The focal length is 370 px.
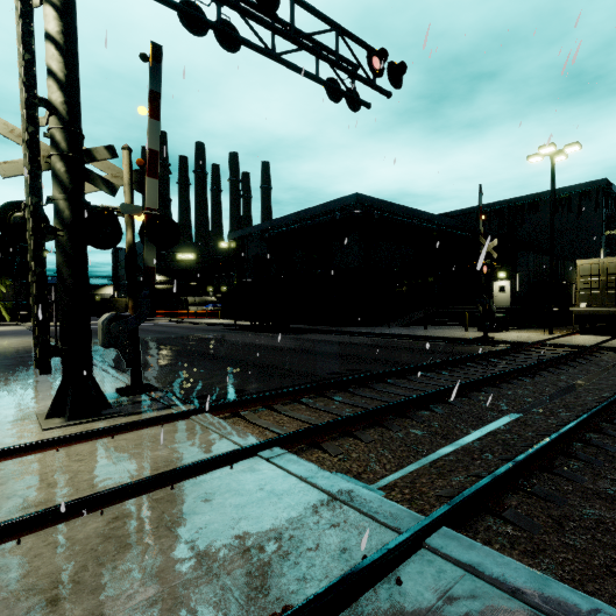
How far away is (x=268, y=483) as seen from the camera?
3.77 m

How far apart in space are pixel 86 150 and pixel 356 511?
737 cm

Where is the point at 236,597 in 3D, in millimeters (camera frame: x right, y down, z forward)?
(-438, 1816, 2279)

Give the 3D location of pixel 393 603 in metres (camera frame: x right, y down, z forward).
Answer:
(0.52, 1.80, 2.16)

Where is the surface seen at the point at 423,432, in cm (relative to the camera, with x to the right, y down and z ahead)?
(181, 196, 564)

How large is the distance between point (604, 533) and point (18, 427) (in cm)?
755

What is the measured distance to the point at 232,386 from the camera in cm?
982

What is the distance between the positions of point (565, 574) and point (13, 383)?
11.5 meters

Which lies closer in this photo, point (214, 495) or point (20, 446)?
point (214, 495)

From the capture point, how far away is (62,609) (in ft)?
7.45

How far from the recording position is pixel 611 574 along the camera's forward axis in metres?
2.41

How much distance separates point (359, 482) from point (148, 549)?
2.21 m

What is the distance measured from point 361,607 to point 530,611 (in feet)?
3.25

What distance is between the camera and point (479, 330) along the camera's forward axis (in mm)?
22569

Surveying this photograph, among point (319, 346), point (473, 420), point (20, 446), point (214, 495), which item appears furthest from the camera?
point (319, 346)

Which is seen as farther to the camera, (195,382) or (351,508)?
(195,382)

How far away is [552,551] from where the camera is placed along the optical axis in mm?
2681

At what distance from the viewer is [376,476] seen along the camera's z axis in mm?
4348

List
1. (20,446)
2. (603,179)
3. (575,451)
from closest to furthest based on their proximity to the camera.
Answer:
(575,451), (20,446), (603,179)

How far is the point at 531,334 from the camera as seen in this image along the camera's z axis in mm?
19975

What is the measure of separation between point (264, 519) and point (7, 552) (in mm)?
1899

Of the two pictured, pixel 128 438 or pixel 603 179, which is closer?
pixel 128 438

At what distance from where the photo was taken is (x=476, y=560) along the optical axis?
2448mm
